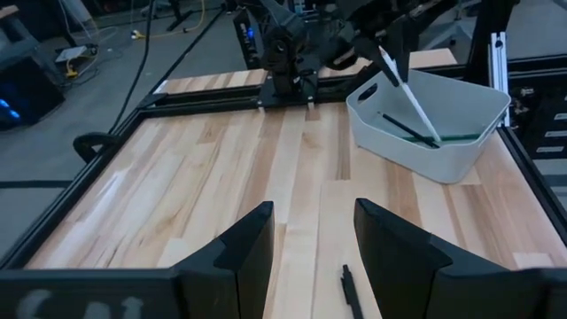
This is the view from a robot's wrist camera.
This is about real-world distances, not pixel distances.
The distance of point (x=43, y=60) from point (x=467, y=229) is about 4.30 meters.
The distance between the lens and point (x=125, y=12) is 5.03 meters.
From where the picture was taken, point (x=182, y=221) is about 0.45 meters away.
From the lens, point (x=225, y=48) is about 3.38 meters away.
Between point (x=467, y=229) and point (x=75, y=91), the nearer to the camera turns out to be point (x=467, y=229).
Measured from the camera, the closer of point (x=43, y=60) and point (x=455, y=29) is point (x=455, y=29).
